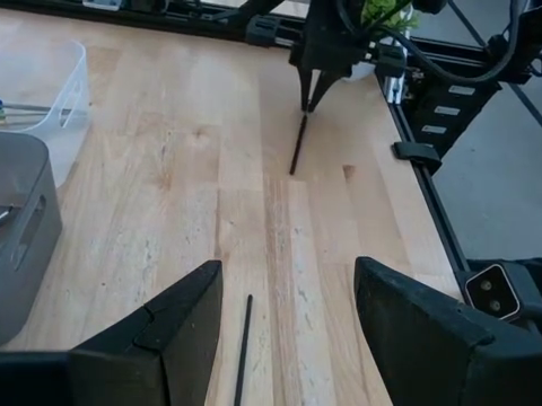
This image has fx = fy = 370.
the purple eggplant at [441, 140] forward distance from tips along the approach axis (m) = no purple eggplant visible
